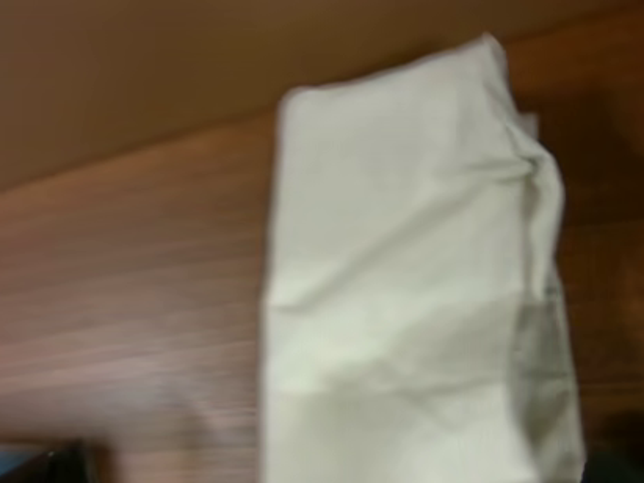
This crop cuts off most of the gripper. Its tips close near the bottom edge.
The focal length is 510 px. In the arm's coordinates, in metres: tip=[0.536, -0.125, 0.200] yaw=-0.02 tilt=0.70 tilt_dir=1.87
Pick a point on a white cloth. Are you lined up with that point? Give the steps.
White cloth: at (423, 446)
Spot straight below the gripper: (439, 424)
Offset right in the image ≈ -0.008 m
Offset up in the image ≈ -0.011 m
Image right, in the arm's axes = (cos(yaw), sin(yaw)) = (cos(-0.02), sin(-0.02)) = (1.000, -0.020)
Image up, in the arm's axes = (-sin(yaw), cos(yaw)) = (0.020, 1.000)
Move = offset right * image right + offset up * image up = -0.008 * (1.000, -0.020) + (-0.011) * (0.020, 1.000) = (-0.008, -0.011) m
Goal = tip + move = (0.536, -0.125) + (-0.008, -0.011) = (0.528, -0.136) m
Distance to move = sqrt((-0.008)^2 + (-0.011)^2) = 0.014 m
Lined up (within 0.02 m)? 0.014 < 0.02, so yes
